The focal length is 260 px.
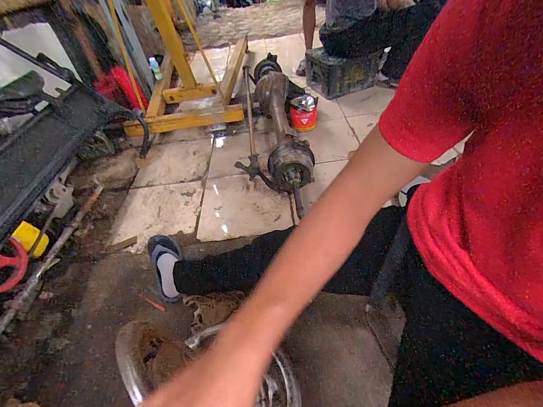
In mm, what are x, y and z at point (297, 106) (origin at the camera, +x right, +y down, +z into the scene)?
(147, -549, 1457)

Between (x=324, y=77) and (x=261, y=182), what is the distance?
3.393 feet

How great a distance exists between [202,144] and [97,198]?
625mm

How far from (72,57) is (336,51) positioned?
1669 millimetres

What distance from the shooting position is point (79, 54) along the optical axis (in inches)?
61.89

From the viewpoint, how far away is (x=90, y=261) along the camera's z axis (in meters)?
1.00

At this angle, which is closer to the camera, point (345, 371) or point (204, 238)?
point (345, 371)

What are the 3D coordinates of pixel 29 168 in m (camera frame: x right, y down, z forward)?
(-0.939, -0.135, 1.001)

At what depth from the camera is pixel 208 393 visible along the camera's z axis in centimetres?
22.5

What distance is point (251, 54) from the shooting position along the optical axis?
2453 millimetres

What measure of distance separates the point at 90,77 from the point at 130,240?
4.342ft

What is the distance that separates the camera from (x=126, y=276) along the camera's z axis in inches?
37.47

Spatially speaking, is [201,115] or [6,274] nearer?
[6,274]

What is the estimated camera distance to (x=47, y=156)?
3.408 feet

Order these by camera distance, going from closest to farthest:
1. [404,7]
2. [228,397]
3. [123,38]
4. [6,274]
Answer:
[228,397], [6,274], [404,7], [123,38]

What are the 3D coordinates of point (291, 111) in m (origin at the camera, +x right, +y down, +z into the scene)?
(0.114, -0.513, 1.438)

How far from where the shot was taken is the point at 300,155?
1.02m

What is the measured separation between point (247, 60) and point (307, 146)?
174.8 centimetres

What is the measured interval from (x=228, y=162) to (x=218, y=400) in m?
1.28

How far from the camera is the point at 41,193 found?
1001 millimetres

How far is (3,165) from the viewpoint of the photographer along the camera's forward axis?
944 mm

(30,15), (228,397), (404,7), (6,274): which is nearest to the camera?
(228,397)

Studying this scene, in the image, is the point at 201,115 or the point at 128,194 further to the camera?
the point at 201,115
